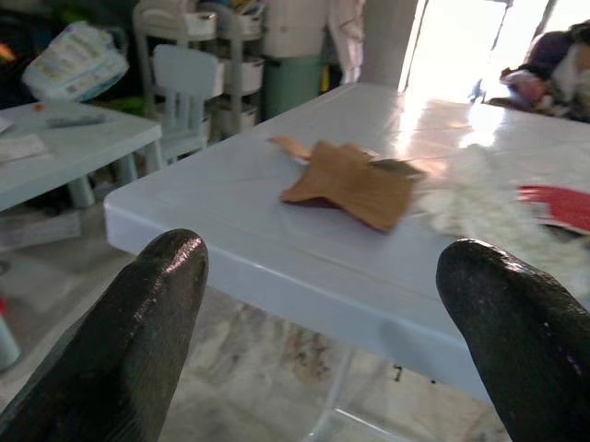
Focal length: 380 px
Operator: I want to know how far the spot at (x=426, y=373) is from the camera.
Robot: In camera coordinates, the spot at (x=426, y=373) has a depth of 25.0 cm.
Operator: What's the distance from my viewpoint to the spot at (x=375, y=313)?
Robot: Measured from the camera, the spot at (x=375, y=313) is 24.8 cm away.
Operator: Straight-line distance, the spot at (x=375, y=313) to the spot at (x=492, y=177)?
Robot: The distance from the spot at (x=375, y=313) to the spot at (x=492, y=177) is 17.0 cm.
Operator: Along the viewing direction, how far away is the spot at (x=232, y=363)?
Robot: By my estimate, the spot at (x=232, y=363) is 104.5 cm from the camera.
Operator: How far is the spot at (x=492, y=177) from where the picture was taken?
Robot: The range from the camera to the spot at (x=492, y=177) is 32.2 cm.
